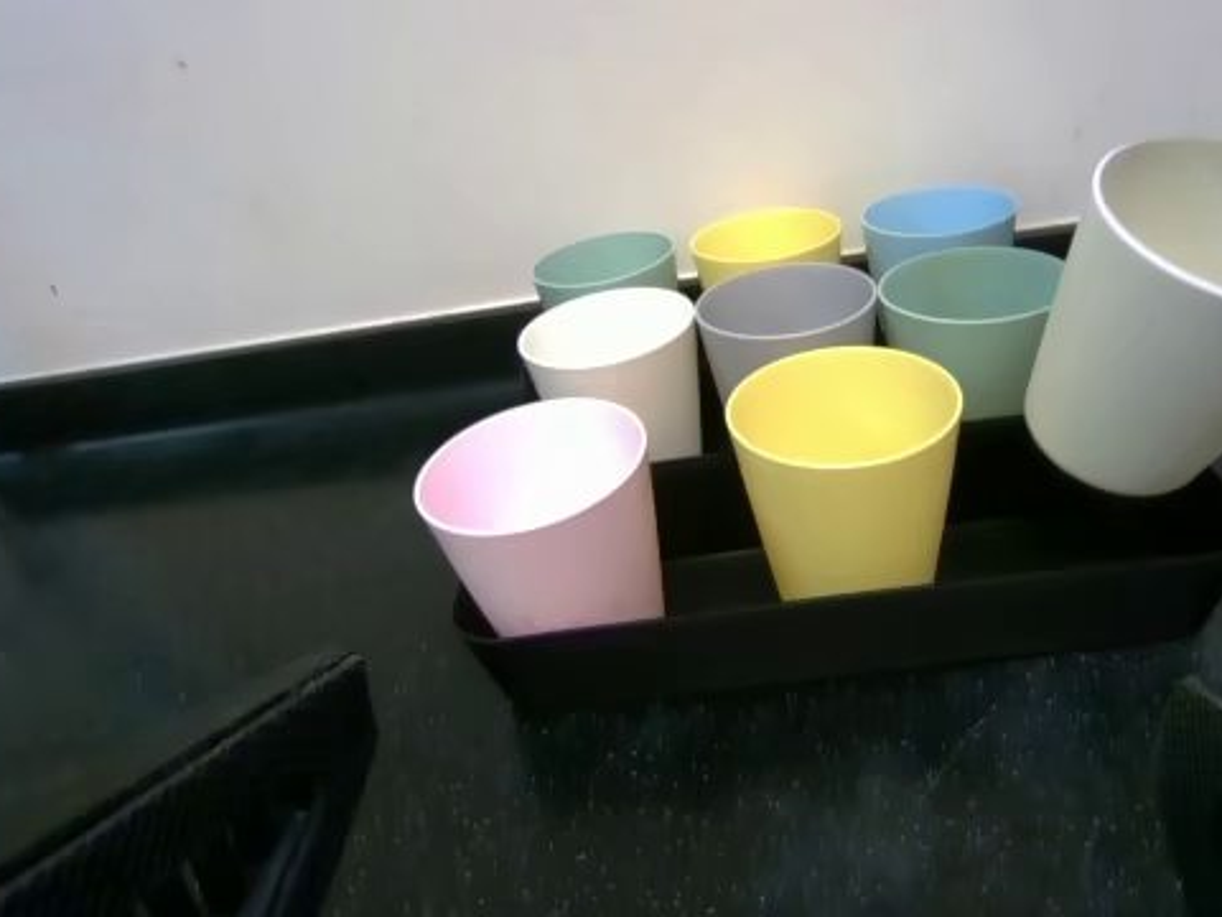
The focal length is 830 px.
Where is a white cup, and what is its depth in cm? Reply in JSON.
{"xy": [1210, 304], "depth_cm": 21.4}
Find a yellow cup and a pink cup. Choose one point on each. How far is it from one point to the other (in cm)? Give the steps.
Yellow cup: at (843, 411), depth ≈ 32.1 cm
Pink cup: at (530, 485), depth ≈ 31.3 cm
Offset in the image plane ≈ 12.3 cm
Depth offset = 32.1 - 31.3 = 0.8 cm
Straight-line distance = sqrt(offset in the image plane^2 + depth offset^2) = sqrt(12.3^2 + 0.8^2) = 12.3 cm
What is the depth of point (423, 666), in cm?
34.3
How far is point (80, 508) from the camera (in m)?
0.504
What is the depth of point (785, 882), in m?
0.242
